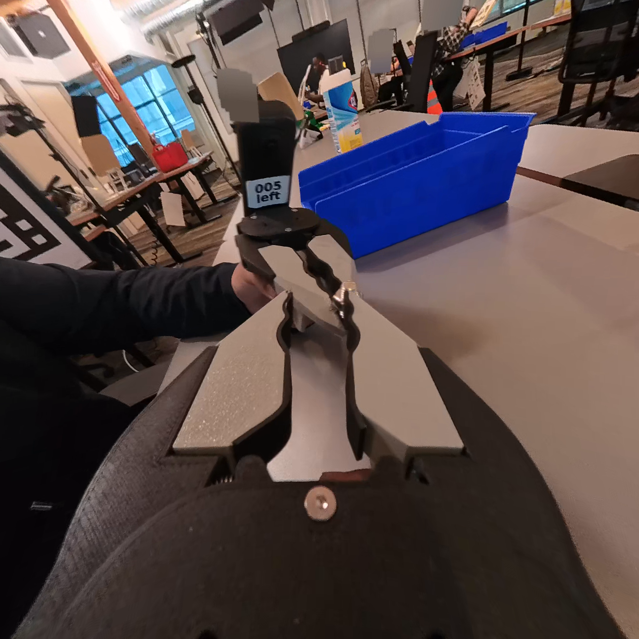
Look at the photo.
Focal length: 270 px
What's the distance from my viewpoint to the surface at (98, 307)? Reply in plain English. Maybe 1.2 ft.
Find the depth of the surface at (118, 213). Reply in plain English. 6.5 ft.
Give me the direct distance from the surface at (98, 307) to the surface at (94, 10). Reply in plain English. Just about 21.1 ft.
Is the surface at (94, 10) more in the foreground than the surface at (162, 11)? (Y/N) Y
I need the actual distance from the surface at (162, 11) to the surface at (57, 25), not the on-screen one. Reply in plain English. Straight line: 5.5 ft.
